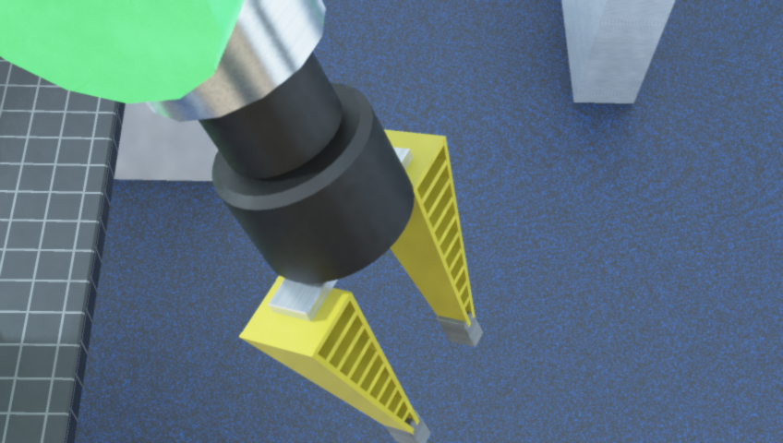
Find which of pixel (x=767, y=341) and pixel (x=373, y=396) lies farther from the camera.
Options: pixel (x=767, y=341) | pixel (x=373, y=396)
pixel (x=767, y=341)
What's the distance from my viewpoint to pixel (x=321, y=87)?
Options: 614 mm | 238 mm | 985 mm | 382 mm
382 mm
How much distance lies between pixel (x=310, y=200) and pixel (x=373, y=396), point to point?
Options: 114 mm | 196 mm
114 mm
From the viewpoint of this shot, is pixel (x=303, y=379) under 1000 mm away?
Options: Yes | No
No
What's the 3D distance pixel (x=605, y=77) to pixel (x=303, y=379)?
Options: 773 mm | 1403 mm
773 mm
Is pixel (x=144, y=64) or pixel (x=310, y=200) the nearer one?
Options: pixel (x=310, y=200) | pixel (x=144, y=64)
pixel (x=144, y=64)
